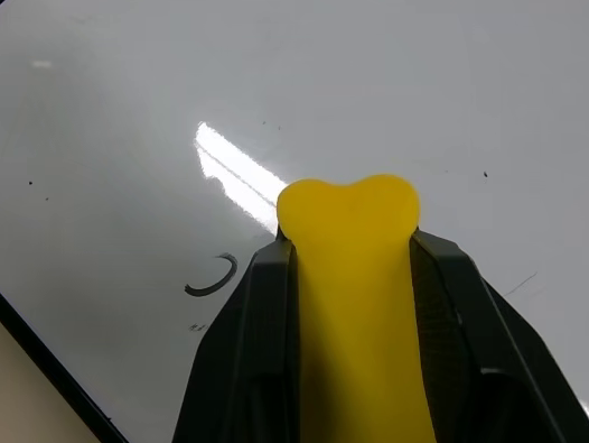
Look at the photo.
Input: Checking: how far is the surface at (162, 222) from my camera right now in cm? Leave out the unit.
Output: 14.0
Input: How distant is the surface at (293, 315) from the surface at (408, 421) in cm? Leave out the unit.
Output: 3.2
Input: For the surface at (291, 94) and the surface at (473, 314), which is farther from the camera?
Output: surface at (291, 94)
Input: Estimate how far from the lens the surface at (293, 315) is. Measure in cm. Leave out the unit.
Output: 7.5
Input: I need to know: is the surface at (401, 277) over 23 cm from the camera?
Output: no
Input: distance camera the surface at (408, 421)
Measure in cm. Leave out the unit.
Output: 8.3
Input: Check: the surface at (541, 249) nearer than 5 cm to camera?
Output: no
